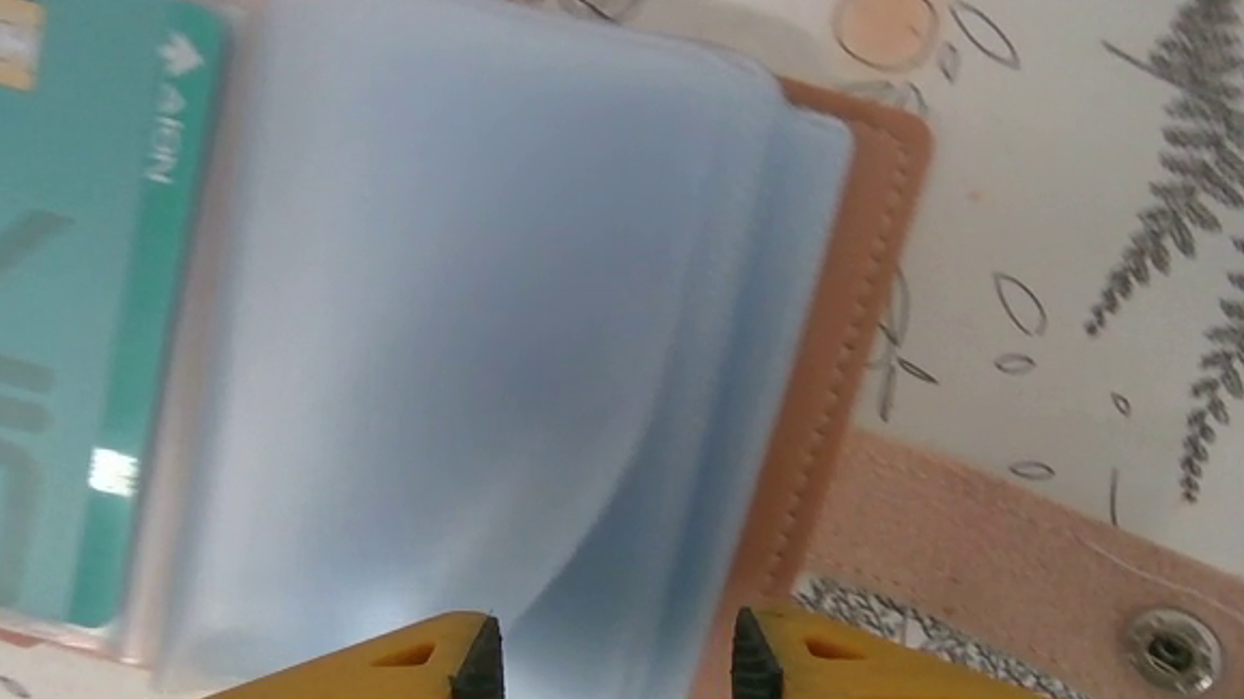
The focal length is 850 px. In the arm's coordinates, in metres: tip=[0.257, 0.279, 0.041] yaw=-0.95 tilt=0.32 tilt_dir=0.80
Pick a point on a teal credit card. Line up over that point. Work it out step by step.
Teal credit card: pixel (41, 261)
Going straight down, the gripper lands at: (628, 570)
Offset right in the image ≈ -0.076 m
Offset up in the image ≈ 0.043 m
Image right, in the arm's axes = (cos(yaw), sin(yaw)) = (cos(-0.95), sin(-0.95)) = (0.582, -0.813)
Image up, in the arm's axes = (-sin(yaw), cos(yaw)) = (0.813, 0.582)
Move = offset right × image right + offset up × image up = -0.076 × (0.582, -0.813) + 0.043 × (0.813, 0.582) = (-0.009, 0.087) m
Target = tip + move = (0.257, 0.279) + (-0.009, 0.087) = (0.248, 0.366) m
Distance to move = √((-0.009)² + 0.087²) = 0.087 m
Lined up before moving (within 0.02 m)? 0.087 ≥ 0.02, so no
